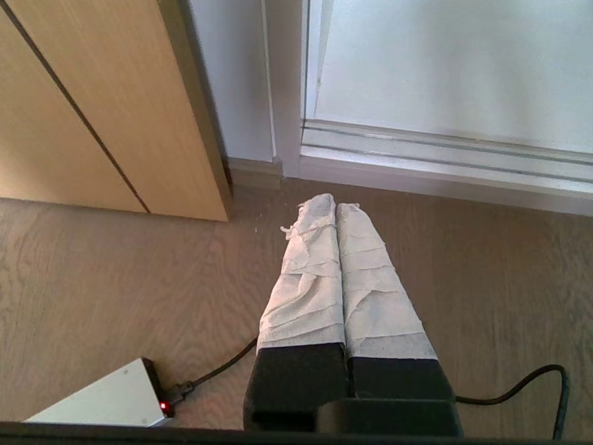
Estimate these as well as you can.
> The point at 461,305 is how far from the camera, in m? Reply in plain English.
Its depth is about 0.734 m.
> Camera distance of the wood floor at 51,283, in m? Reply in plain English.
Approximately 0.746 m.
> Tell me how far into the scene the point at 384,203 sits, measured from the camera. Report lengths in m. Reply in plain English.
About 0.827 m from the camera.
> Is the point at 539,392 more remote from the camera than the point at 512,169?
Nope.
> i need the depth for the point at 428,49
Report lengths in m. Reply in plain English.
0.914 m from the camera.
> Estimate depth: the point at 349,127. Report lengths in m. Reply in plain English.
It's about 0.824 m away.
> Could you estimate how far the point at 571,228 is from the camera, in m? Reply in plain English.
Maybe 0.805 m.
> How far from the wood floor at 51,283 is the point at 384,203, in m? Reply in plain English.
I get 0.665 m.
